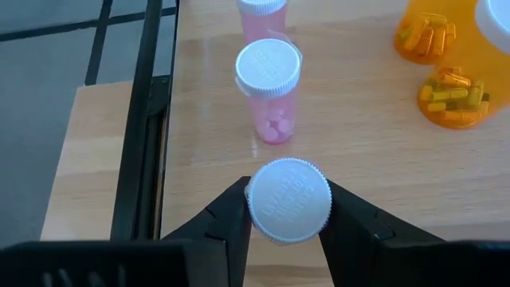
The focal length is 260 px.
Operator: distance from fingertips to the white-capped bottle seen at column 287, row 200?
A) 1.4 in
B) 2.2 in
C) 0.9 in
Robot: C
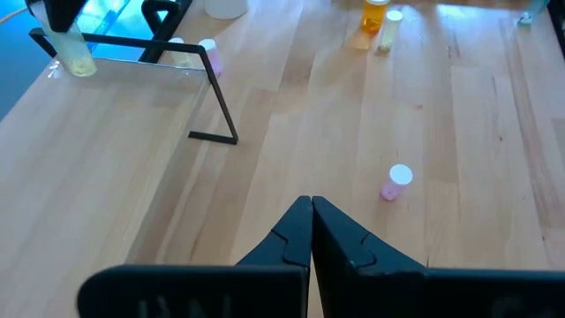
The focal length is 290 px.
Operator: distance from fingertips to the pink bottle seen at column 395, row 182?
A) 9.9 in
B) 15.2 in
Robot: A
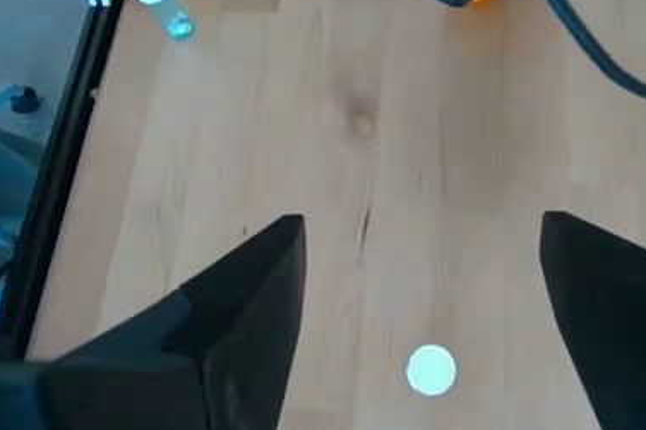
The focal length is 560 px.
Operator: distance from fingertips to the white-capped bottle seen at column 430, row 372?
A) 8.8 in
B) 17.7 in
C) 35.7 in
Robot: A
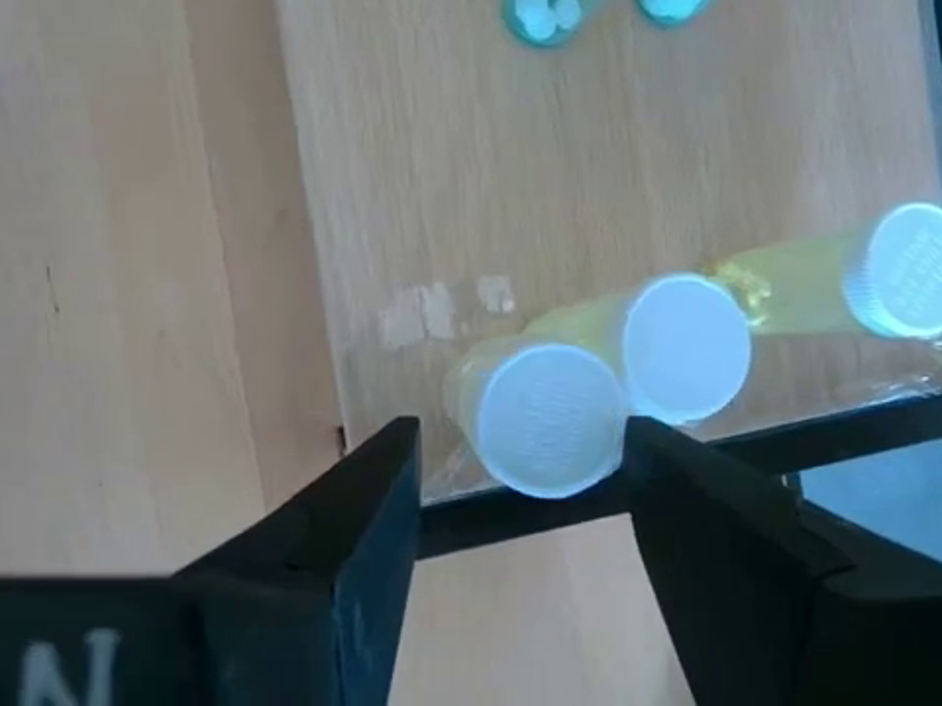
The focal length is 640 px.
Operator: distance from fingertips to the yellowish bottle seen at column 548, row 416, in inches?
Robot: 0.4 in
